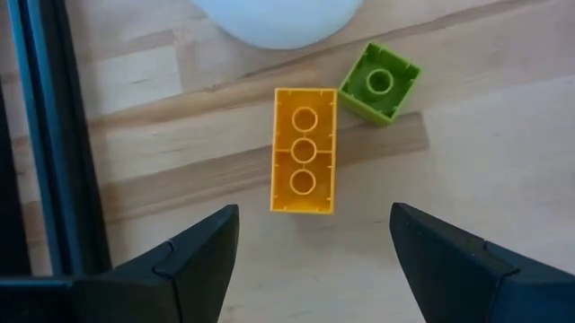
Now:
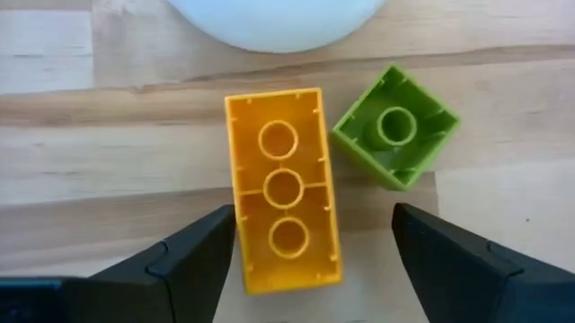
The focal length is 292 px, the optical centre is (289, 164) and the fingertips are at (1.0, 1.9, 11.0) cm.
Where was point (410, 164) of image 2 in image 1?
[394, 105]
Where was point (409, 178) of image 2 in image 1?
[393, 113]
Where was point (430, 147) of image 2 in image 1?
[405, 91]
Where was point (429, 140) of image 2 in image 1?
[405, 86]
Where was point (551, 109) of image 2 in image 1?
[502, 50]
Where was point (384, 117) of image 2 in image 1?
[370, 77]
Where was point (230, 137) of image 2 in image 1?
[275, 113]
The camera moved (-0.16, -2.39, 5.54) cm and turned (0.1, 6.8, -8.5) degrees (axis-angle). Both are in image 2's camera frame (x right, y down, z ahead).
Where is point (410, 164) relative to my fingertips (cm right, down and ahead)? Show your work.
In image 1: (394, 105)
Lens distortion: small
Without the rotation = (394, 105) rotated by (-0.1, -6.8, 8.5) degrees = (364, 121)
Parallax in x = 364 - 410 = -46 px
Pixels from centre = 364 - 289 = 75 px
Depth = (focal length · move right - pixels from centre · move ahead) / parallax = (292 · (-0.16) - 75 · 5.54) / (-46) = (-46.72 - 415.5) / (-46) = -462.22 / (-46) = 10.0 cm
Right of the camera = (x - centre x) · depth / focal length = (410 - 289) · 10.0 / 292 = 4.1 cm
Down from the camera = (y - centre y) · depth / focal length = (164 - 164) · 10.0 / 292 = 0.0 cm
Offset = (right, down, depth) - fingertips = (4.1, 0.0, 10.0) - (1.0, 1.9, 11.0) = (3.1, -1.9, -1.0) cm
Would closing now pinch that exact spot? no
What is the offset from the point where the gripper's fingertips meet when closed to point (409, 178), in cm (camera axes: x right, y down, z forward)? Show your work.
In image 1: (393, 113)
Lens distortion: small
Without the rotation = (393, 113) rotated by (-0.1, -6.8, 8.5) degrees = (361, 128)
Parallax in y = 128 - 178 = -50 px
Pixels from centre = 128 - 164 = -36 px
Depth = (focal length · move down - pixels from centre · move ahead) / parallax = (292 · (-2.39) - (-36) · 5.54) / (-50) = (-697.88 - (-199.44)) / (-50) = -498.44 / (-50) = 10.0 cm
Right of the camera = (x - centre x) · depth / focal length = (409 - 289) · 10.0 / 292 = 4.1 cm
Down from the camera = (y - centre y) · depth / focal length = (178 - 164) · 10.0 / 292 = 0.5 cm
Offset = (right, down, depth) - fingertips = (4.1, 0.5, 10.0) - (1.0, 1.9, 11.0) = (3.1, -1.4, -1.0) cm
Would closing now pinch that exact spot? maybe
